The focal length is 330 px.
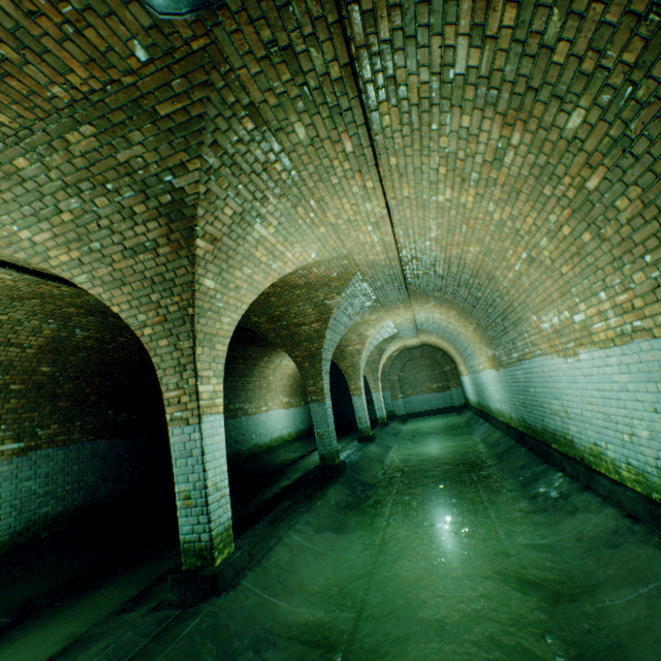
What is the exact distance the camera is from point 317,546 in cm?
482

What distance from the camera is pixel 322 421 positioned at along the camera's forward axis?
28.3ft

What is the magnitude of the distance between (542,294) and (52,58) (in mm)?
5570

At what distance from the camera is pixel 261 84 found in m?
2.59

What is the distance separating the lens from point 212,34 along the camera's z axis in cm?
229

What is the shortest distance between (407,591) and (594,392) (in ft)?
10.6

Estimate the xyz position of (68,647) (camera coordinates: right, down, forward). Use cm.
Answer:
(-293, 355, 370)

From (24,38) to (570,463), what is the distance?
7.54 metres

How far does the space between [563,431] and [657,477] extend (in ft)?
7.48

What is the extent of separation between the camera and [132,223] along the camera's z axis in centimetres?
351

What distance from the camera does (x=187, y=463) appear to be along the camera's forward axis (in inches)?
155

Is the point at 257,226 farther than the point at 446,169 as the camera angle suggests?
Yes

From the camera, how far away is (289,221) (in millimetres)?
4504

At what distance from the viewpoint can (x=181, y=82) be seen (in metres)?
2.54

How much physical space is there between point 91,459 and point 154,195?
711 centimetres

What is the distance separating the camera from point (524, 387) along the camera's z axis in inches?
277

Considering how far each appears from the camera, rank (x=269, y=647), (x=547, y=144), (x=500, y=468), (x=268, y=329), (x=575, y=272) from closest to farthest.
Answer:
(x=547, y=144) < (x=269, y=647) < (x=575, y=272) < (x=500, y=468) < (x=268, y=329)

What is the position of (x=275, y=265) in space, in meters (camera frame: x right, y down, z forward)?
(-0.85, -0.99, 5.05)

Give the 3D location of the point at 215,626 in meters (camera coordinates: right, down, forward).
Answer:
(-1.08, 2.77, 3.10)

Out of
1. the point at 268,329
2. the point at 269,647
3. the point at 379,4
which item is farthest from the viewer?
the point at 268,329

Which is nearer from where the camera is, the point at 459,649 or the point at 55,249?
the point at 459,649

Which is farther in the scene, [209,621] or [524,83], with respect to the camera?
[209,621]

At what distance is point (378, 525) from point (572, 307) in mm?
4396
